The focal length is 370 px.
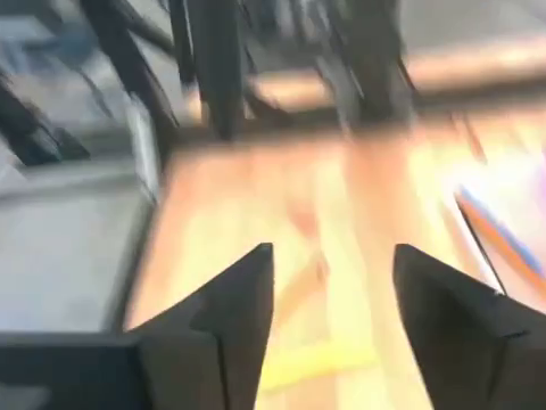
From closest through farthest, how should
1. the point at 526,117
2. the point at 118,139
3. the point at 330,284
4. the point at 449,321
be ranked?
the point at 449,321 → the point at 330,284 → the point at 526,117 → the point at 118,139

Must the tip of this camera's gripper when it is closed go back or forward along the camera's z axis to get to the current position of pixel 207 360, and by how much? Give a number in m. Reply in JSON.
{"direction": "back", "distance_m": 0.050}

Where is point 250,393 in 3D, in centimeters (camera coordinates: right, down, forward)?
(-0.5, 4.4, 8.6)

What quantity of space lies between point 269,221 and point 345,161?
0.516ft

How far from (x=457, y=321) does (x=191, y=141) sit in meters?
0.618

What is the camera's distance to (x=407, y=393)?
1.090 ft

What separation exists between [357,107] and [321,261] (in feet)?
0.927

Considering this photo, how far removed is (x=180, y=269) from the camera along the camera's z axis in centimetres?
48.1

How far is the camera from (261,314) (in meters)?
0.093

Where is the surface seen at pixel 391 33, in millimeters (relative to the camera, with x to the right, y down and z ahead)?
(165, -238, 496)

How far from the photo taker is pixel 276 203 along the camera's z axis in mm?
529

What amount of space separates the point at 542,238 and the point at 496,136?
0.646 ft

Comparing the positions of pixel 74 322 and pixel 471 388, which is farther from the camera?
pixel 74 322

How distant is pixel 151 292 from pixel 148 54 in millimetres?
332

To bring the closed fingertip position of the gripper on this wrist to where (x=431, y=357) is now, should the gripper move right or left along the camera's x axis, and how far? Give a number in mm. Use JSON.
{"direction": "right", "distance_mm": 18}

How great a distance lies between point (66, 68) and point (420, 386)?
2.225 meters

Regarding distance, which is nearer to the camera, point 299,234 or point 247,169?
point 299,234

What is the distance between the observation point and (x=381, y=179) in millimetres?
521

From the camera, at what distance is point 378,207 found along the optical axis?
19.23 inches

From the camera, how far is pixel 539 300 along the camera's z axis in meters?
0.359

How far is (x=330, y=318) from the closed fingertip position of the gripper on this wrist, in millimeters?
310

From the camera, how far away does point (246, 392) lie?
8.3cm

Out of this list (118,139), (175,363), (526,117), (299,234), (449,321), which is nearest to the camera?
(175,363)

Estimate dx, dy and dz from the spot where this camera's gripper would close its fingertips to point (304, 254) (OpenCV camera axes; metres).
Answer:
(0.022, 0.044, 0.351)

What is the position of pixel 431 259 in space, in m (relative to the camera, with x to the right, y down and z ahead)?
(0.041, 0.014, 0.091)

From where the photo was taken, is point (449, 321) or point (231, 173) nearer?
point (449, 321)

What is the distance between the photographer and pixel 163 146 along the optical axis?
62.3 centimetres
